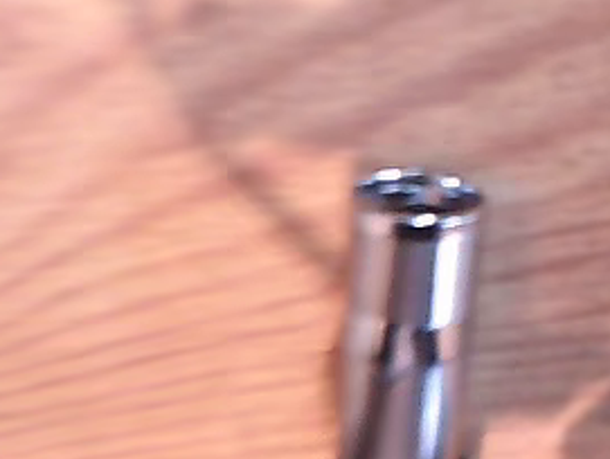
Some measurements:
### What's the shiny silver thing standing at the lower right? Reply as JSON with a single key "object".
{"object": "metal cylinder, possibly a socket"}

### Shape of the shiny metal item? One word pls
Cylindrical

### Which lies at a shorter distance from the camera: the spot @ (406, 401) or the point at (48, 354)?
spot @ (406, 401)

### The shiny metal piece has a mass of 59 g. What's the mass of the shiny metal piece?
The shiny metal piece has a mass of 59 g.

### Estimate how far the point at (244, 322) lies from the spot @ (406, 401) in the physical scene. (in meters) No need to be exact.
0.03

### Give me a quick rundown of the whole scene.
A blurry close-up shows a shiny silver metal piece on a surface with wood-like grain. The surface is a warm orange-tan on the left, with a darker, shadowed-looking area across the top and right.

